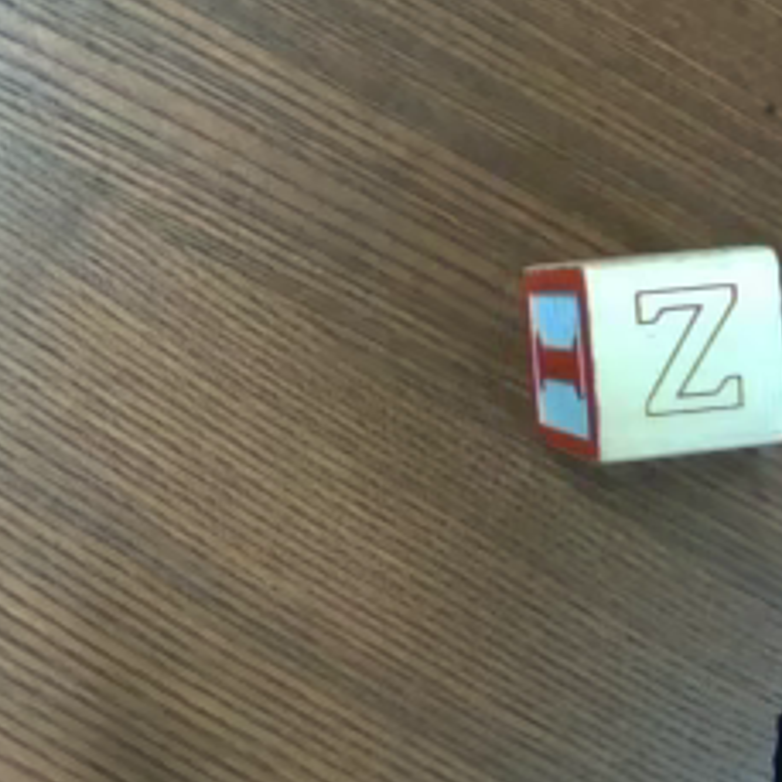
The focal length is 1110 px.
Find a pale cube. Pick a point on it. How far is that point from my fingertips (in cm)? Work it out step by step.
Where the fingertips would meet: pixel (267, 734), depth ≈ 9.5 cm
Pale cube: pixel (657, 326), depth ≈ 16.3 cm
Ahead = object depth - fingertip depth = 16.3 - 9.5 = 6.8 cm
Right of the fingertips ≈ 5.7 cm
Down from the fingertips ≈ -3.6 cm
Distance = sqrt(ahead^2 + right^2 + down^2) = sqrt(6.8^2 + 5.7^2 + (-3.6)^2) = 9.6 cm
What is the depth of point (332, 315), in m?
0.19
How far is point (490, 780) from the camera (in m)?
0.20
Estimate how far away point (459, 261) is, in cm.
19.2
